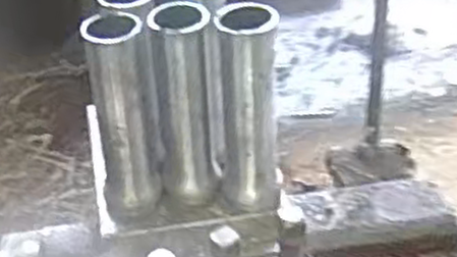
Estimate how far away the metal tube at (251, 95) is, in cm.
69.8
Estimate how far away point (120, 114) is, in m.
0.684
